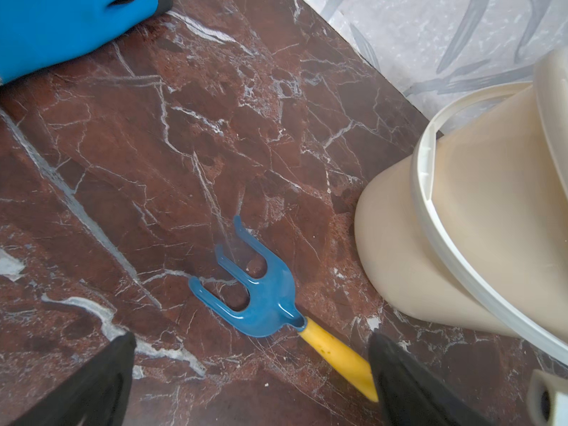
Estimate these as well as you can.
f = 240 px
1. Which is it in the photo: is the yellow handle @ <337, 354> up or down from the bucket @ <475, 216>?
Down.
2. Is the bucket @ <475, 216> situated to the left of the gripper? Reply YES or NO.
NO.
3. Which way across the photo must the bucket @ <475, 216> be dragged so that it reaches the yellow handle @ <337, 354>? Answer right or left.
Left.
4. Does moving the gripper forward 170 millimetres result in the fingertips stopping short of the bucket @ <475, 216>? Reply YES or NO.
NO.
